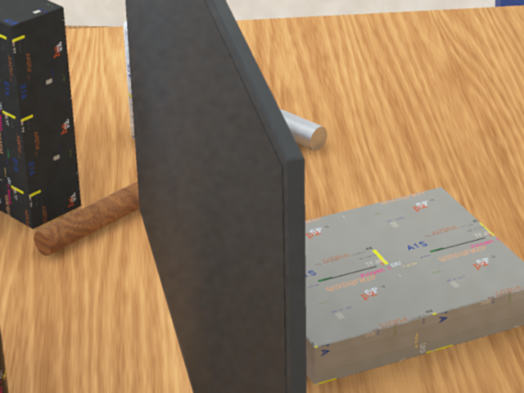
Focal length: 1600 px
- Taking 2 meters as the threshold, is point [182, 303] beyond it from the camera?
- No.
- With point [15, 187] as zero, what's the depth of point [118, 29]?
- Point [118, 29] is 0.41 meters farther back.
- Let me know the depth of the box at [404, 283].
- Somewhere near 1.38 meters.
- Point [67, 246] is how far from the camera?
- About 1.51 meters.
